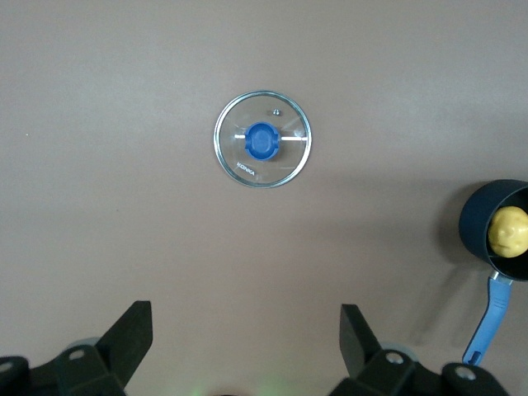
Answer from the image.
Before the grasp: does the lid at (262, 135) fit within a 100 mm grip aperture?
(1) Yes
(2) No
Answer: 2
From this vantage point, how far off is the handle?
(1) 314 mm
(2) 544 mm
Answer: 2
